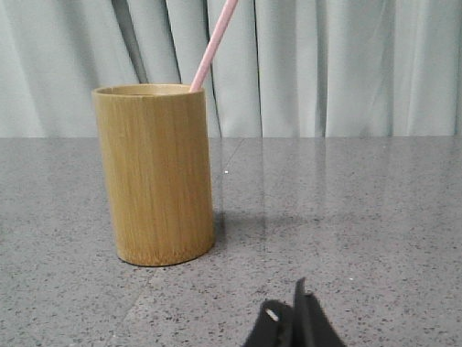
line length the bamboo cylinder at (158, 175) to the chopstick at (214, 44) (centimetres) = 10.3
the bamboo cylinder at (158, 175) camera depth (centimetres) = 32.4
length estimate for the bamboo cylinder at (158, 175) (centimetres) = 14.9
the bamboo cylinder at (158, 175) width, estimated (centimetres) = 7.6
